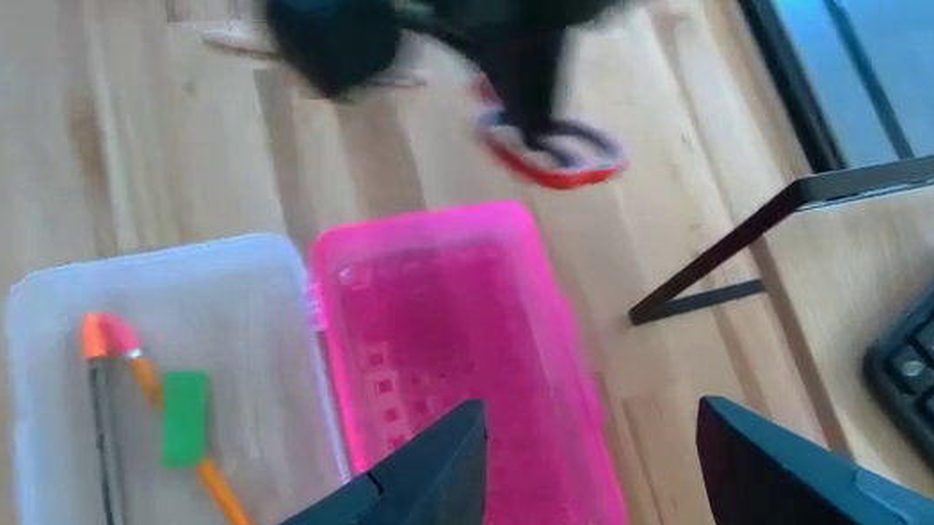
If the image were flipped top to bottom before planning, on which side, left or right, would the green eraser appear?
Left.

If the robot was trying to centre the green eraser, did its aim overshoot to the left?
No.

